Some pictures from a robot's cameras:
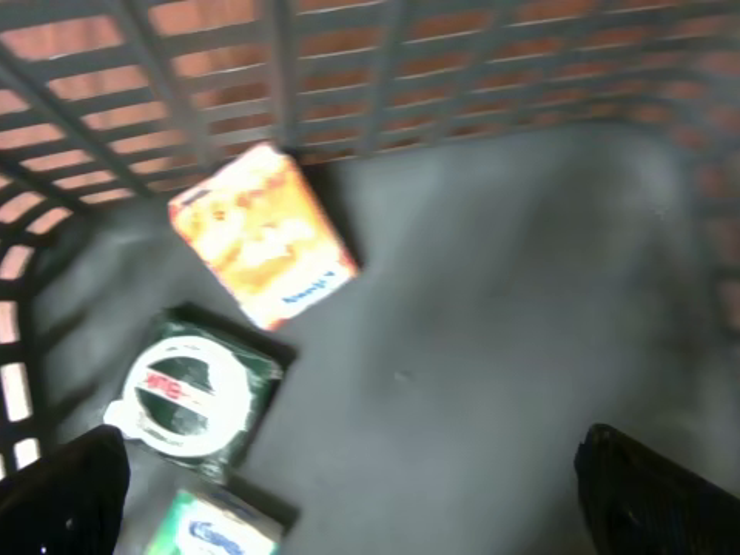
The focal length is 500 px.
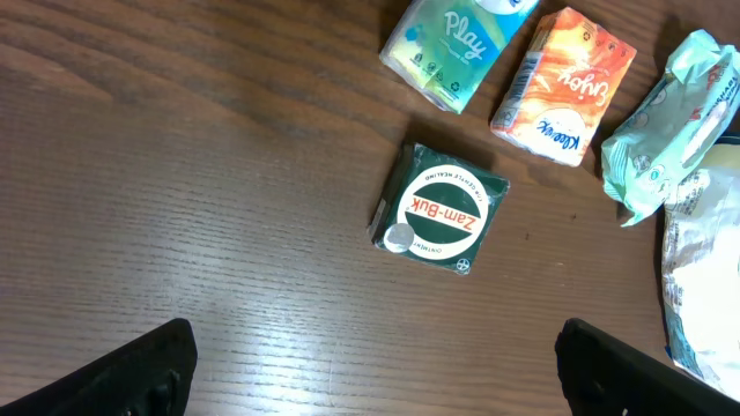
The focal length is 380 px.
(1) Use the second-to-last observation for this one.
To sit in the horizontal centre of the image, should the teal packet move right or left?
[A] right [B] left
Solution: A
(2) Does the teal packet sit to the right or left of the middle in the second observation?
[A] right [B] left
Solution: A
